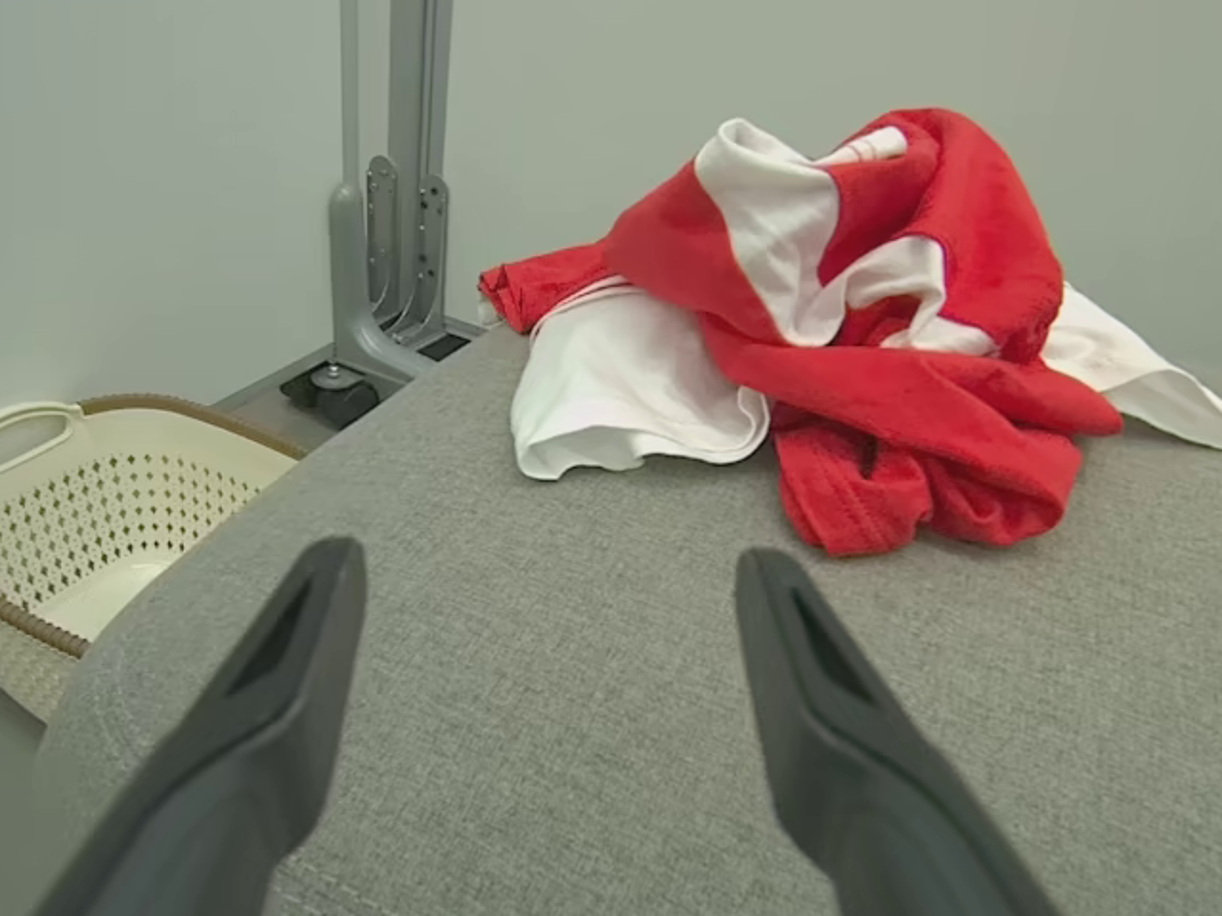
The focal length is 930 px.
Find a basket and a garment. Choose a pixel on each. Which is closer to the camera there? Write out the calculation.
Basket: at (41, 534), depth ≈ 69.2 cm
Garment: at (790, 266), depth ≈ 30.2 cm
Depths: 30.2 < 69.2
Closer to the camera: garment
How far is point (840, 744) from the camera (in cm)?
7.5
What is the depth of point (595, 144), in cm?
87.9
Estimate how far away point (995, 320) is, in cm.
29.9
